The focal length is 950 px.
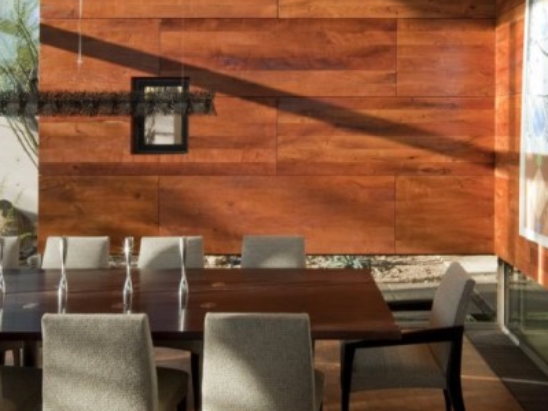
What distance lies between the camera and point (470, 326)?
820 cm

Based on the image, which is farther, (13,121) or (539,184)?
(13,121)

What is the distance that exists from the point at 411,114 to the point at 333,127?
25.0 inches

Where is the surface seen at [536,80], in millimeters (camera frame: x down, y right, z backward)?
(-815, 1670, -6403)

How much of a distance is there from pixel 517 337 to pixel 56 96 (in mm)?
4171

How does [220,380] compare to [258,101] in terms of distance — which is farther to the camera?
[258,101]

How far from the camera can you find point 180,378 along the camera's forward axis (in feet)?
15.3

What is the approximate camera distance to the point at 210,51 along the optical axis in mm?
7659

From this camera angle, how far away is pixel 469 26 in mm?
7859

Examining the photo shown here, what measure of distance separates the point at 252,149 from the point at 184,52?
953 mm

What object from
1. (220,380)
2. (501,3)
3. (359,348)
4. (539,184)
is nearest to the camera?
(220,380)

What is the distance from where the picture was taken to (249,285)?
5452 millimetres

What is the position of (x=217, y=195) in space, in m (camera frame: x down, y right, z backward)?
(-0.08, -0.46, -7.76)

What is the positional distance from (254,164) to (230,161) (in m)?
0.20

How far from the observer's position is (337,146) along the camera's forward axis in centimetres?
780

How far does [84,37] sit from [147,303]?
3364 millimetres

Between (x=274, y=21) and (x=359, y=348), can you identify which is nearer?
(x=359, y=348)

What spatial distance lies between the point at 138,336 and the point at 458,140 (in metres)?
4.68

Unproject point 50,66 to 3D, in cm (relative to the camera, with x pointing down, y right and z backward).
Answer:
(-113, -182, -756)

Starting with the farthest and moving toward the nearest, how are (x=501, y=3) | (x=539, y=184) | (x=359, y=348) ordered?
(x=501, y=3) > (x=539, y=184) > (x=359, y=348)

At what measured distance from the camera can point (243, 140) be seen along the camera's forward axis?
774 cm

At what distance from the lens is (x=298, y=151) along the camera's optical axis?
7.78 meters

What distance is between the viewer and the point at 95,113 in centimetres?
579
